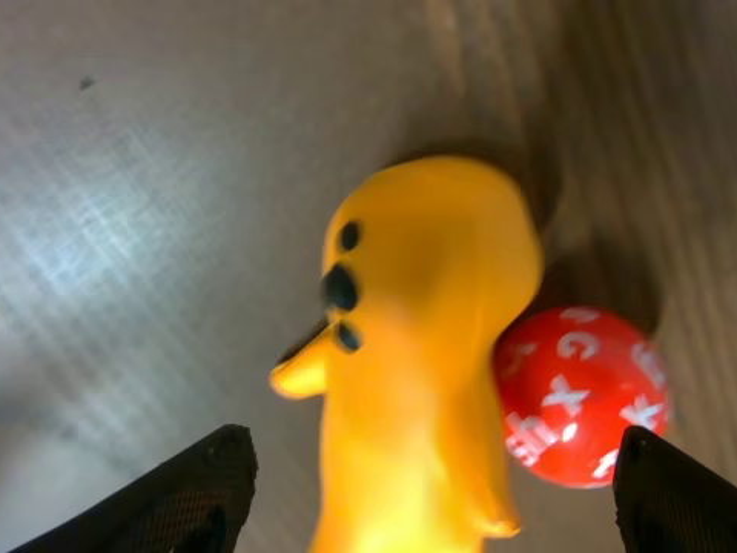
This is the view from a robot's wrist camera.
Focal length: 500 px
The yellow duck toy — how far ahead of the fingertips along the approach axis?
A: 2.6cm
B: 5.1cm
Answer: B
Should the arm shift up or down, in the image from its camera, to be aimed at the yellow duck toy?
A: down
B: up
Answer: B
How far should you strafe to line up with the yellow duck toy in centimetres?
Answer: Right by 0.2cm.
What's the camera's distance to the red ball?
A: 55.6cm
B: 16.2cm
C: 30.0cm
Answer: B
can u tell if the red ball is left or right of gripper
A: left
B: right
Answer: B
